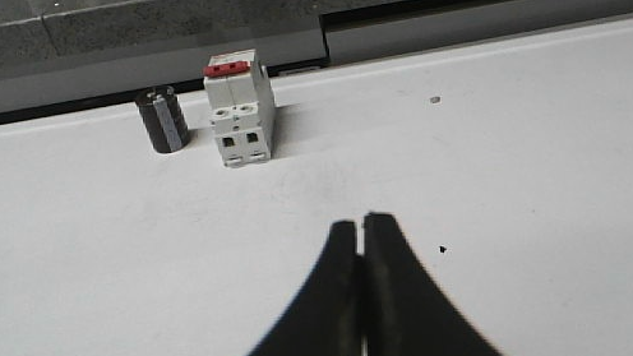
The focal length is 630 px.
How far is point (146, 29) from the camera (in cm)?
53.6
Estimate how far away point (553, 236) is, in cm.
35.5
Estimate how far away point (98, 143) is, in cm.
53.0
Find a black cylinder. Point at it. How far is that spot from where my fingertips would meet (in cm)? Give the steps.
Where the fingertips would meet: at (372, 267), depth ≈ 11.7 cm
Black cylinder: at (158, 103), depth ≈ 48.0 cm
Forward = object depth − fingertip depth = 48.0 − 11.7 = 36.3 cm
Right of the fingertips ≈ -15.4 cm
Down from the fingertips ≈ -2.5 cm
Straight-line distance = √(forward² + right² + down²) = √(36.3² + (-15.4)² + (-2.5)²) = 39.5 cm
